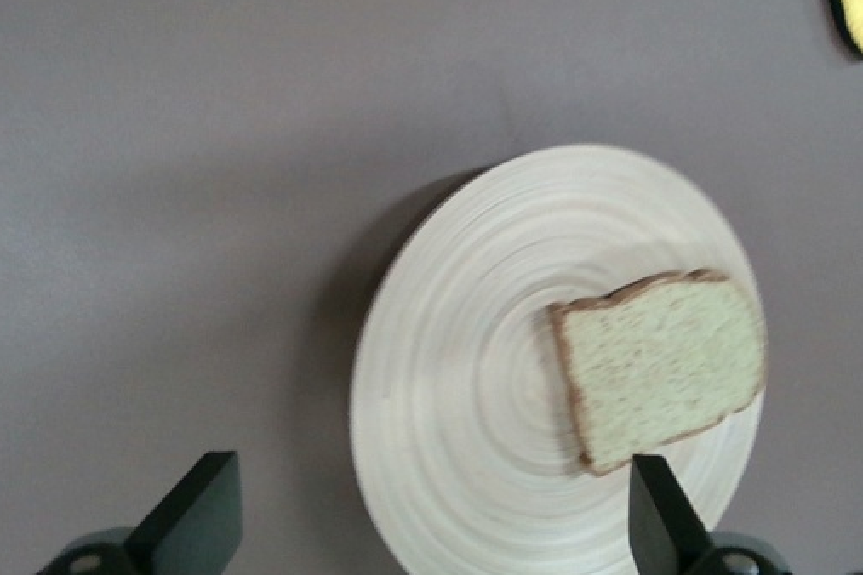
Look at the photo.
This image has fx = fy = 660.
Q1. Check the distance from my fingertips to the pale round plate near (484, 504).
A1. around 266 mm

